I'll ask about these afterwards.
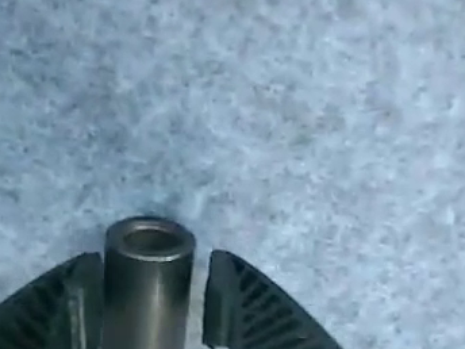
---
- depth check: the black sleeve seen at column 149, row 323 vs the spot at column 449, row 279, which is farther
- the spot at column 449, row 279
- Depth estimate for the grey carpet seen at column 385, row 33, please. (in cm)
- It's 11.7 cm away.
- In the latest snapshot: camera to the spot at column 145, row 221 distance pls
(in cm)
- Looks like 12.2 cm.
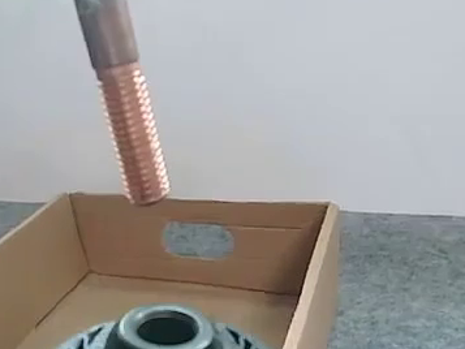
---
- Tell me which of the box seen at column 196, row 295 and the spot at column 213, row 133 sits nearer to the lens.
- The box seen at column 196, row 295 is in front.
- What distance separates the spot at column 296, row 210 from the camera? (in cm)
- Depth: 33.1 cm.
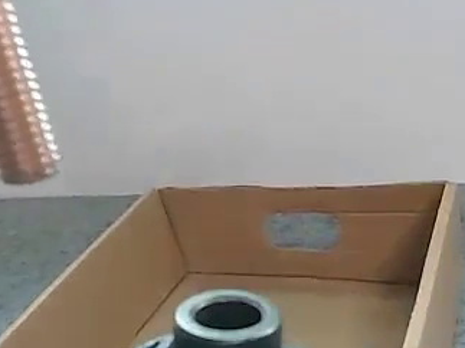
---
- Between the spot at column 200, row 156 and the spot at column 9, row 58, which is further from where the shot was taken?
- The spot at column 200, row 156, it's more distant.
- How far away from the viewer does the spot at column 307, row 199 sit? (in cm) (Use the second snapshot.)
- 46.2 cm.
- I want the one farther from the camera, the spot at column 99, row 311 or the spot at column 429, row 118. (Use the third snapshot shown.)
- The spot at column 429, row 118 is farther.
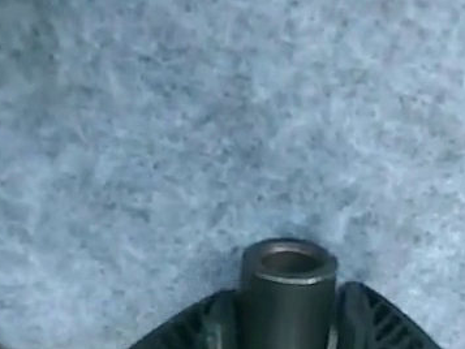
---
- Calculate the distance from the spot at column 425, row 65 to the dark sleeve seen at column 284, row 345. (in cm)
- That's roughly 5.6 cm.
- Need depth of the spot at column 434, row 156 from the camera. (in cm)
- I'd say 10.6 cm.
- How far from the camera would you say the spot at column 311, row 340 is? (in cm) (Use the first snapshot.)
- 9.8 cm or so.
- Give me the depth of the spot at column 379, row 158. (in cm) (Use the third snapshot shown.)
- The spot at column 379, row 158 sits about 45.2 cm away.
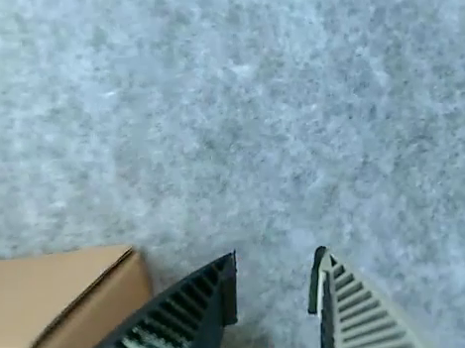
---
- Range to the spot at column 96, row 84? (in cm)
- About 14.5 cm from the camera.
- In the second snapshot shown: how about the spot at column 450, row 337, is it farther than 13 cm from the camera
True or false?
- true
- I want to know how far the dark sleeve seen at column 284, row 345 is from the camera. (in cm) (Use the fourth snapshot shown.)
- 10.6 cm.
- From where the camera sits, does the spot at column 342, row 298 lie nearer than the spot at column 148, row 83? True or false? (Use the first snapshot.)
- false
